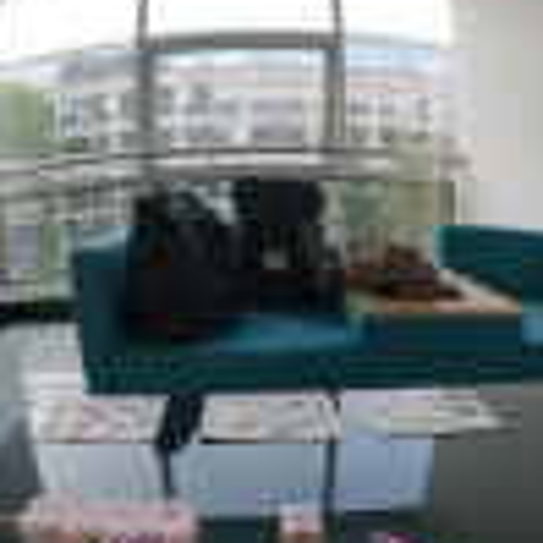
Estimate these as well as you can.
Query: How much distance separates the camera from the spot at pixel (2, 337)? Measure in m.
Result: about 2.82 m
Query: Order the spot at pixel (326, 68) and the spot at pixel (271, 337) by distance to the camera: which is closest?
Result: the spot at pixel (271, 337)
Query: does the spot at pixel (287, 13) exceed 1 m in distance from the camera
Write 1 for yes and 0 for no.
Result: 1
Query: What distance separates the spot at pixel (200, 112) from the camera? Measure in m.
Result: about 3.14 m
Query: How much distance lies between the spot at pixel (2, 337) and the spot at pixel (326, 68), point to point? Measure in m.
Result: about 2.82 m
